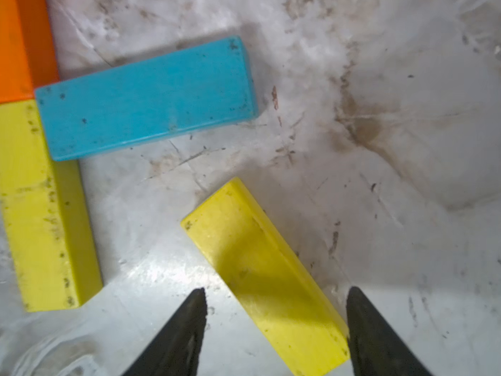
in-plane offset from the tool axis to the loose flat yellow wooden plank at (262, 271): Left by 0.7 cm, then up by 0.6 cm.
forward gap from the gripper tips along the gripper's axis to the loose flat yellow wooden plank at (262, 271): 0.9 cm.
